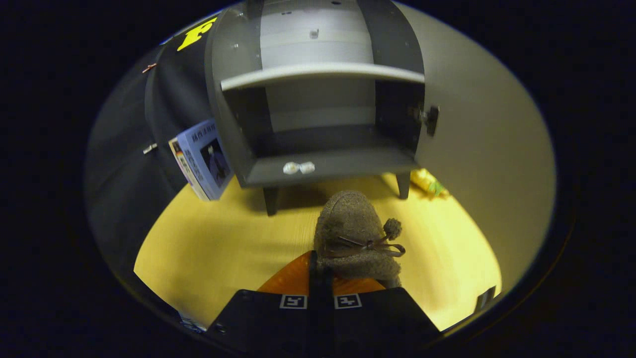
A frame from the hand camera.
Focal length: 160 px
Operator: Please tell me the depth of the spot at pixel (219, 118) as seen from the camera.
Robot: 6.8 inches
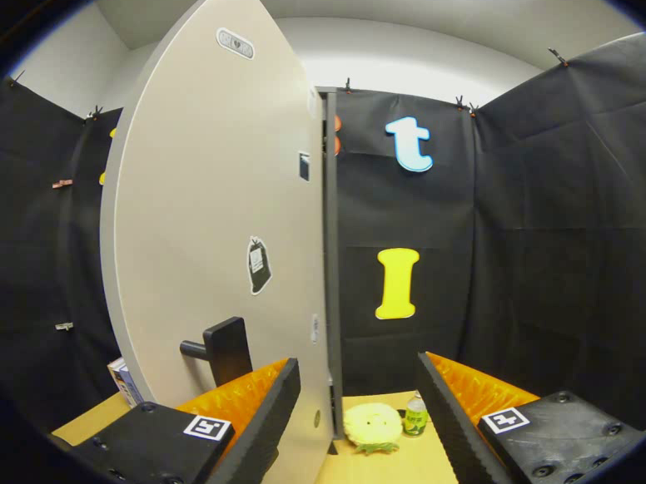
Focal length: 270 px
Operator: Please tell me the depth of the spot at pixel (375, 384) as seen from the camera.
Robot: 36.7 inches
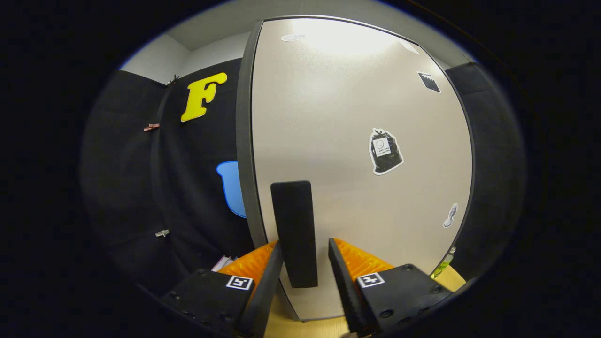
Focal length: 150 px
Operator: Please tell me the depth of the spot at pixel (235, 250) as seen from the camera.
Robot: 24.0 inches
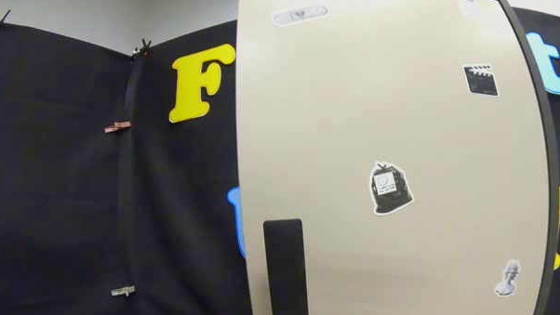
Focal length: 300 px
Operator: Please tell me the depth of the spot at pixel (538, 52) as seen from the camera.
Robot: 27.1 inches
